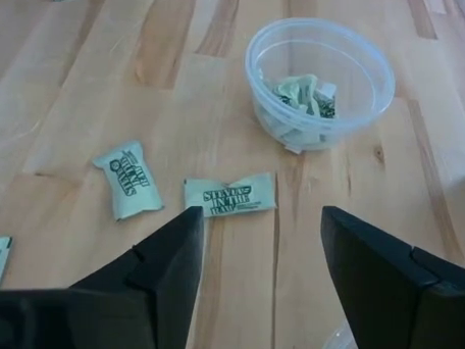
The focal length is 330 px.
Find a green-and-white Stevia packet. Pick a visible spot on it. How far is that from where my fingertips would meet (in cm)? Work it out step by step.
Where the fingertips would meet: pixel (271, 224), depth ≈ 10.9 cm
Green-and-white Stevia packet: pixel (135, 193), depth ≈ 21.4 cm
Ahead = object depth - fingertip depth = 21.4 - 10.9 = 10.5 cm
Right of the fingertips ≈ -7.7 cm
Down from the fingertips ≈ -0.2 cm
Straight-line distance = sqrt(ahead^2 + right^2 + down^2) = sqrt(10.5^2 + (-7.7)^2 + (-0.2)^2) = 13.0 cm
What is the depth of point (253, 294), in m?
0.197
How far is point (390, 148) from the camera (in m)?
0.269
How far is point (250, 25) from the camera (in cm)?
33.1
